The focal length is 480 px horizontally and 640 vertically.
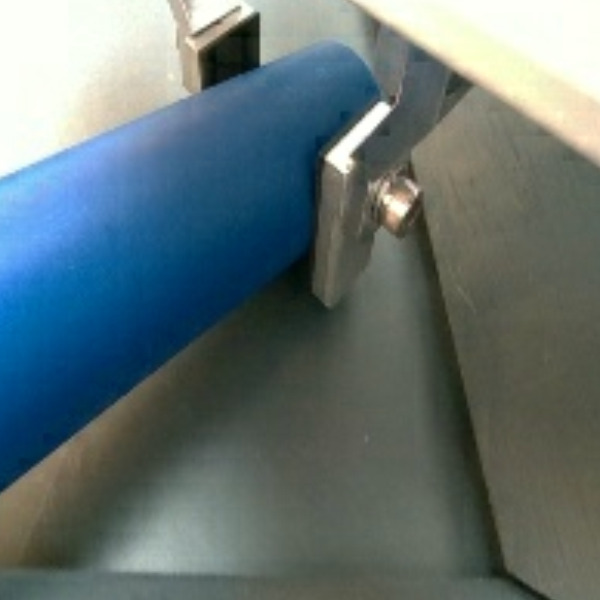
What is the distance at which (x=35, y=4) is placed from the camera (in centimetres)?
20.2

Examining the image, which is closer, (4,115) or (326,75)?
(326,75)

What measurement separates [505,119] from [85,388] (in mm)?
131

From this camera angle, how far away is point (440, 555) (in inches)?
4.78

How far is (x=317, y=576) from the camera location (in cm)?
11.5

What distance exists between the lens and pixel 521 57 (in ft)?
0.178

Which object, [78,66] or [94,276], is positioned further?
[78,66]

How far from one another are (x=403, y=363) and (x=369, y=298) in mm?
19

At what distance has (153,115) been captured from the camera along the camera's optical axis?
0.105 metres

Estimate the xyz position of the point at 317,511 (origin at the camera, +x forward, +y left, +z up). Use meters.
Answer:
(0.122, -0.004, -0.040)

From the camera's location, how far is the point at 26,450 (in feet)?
0.262

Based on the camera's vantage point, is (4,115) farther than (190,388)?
Yes

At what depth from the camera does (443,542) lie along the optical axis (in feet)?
0.403

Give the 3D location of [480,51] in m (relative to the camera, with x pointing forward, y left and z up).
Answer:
(0.057, -0.020, 0.021)

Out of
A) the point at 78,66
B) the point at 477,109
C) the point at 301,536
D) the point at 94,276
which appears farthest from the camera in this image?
the point at 78,66

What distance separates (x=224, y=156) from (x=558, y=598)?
0.098 m

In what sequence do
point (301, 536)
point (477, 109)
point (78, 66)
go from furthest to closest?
point (78, 66) > point (477, 109) > point (301, 536)

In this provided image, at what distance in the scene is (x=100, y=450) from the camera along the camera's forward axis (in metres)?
0.121

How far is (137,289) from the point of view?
0.289 feet

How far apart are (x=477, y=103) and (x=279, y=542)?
4.64 inches

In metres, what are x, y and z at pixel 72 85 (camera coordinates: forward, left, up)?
(0.182, 0.089, 0.063)

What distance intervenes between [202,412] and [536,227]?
9.6 centimetres

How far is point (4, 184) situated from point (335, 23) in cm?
16.9
